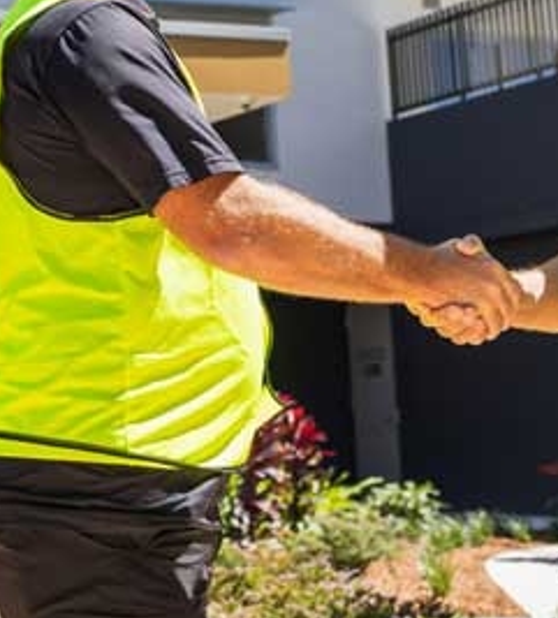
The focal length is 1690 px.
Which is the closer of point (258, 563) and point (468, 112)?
point (258, 563)

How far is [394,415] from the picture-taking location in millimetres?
20724

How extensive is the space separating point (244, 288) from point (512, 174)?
1587 centimetres

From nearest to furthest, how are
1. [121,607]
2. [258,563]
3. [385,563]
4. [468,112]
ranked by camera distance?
[121,607] → [258,563] → [385,563] → [468,112]

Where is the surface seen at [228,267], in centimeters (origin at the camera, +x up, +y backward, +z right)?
(7, -271, -8)

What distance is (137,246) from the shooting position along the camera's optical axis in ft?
9.21

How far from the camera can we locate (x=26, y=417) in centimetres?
281

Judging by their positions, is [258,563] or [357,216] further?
[357,216]

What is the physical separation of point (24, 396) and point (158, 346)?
24 cm

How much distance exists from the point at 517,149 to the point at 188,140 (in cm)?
1615

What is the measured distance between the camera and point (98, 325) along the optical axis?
9.09 feet

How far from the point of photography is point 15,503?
2793mm

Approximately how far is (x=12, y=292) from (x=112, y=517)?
1.41 ft

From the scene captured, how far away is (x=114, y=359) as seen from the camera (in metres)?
2.76

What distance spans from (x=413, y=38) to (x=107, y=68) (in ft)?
59.9

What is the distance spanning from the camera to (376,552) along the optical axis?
433 inches

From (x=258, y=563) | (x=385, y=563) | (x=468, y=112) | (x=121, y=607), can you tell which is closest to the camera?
(x=121, y=607)

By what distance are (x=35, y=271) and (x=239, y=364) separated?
381mm

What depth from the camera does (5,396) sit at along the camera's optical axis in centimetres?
285

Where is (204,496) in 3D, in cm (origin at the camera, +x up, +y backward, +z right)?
(-31, -282, -12)

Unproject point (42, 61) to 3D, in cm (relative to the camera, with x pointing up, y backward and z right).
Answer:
(41, -279, -39)

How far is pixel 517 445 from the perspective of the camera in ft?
61.4

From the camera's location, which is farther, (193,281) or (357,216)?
(357,216)
